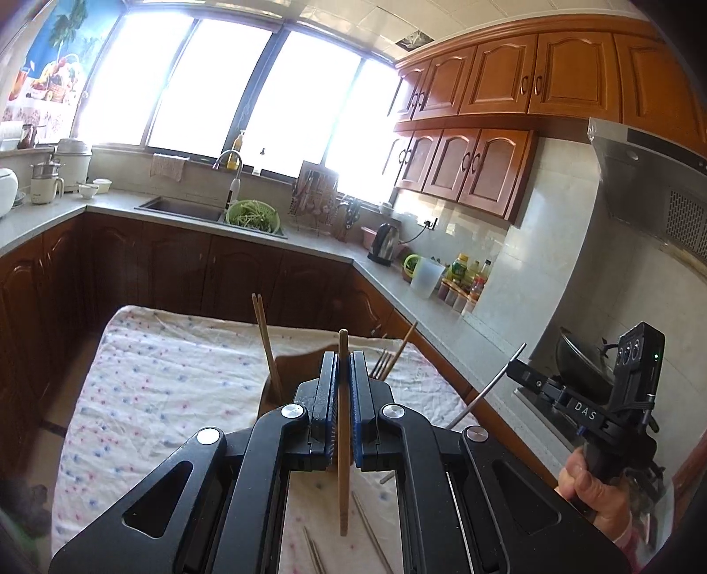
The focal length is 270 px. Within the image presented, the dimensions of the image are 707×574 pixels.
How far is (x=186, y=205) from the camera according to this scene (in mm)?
1409

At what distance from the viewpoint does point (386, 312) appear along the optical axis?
110.3 centimetres

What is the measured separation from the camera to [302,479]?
0.32m

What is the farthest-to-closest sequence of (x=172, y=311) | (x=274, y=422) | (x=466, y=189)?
(x=172, y=311) → (x=466, y=189) → (x=274, y=422)

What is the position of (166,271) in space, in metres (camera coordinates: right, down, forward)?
(-0.840, -0.089, 1.134)

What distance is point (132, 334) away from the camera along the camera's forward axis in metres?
0.43

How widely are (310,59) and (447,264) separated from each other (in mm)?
1782

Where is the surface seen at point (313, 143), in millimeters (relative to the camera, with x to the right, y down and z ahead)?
(-197, -1078, 1797)

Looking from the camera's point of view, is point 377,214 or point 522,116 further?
point 377,214

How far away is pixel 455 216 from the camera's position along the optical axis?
1.55 metres

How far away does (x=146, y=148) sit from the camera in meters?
1.36

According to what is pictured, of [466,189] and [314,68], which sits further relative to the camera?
[314,68]

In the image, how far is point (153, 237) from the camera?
1.04 meters

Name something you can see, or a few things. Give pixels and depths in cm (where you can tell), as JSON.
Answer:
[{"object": "wooden chopstick", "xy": [343, 442]}, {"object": "tabletop", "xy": [146, 375], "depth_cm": 36.7}]

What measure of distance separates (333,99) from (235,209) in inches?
45.43

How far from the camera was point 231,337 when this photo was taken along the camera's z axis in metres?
0.56

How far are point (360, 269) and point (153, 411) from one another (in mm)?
1142

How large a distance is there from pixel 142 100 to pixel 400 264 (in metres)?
2.22
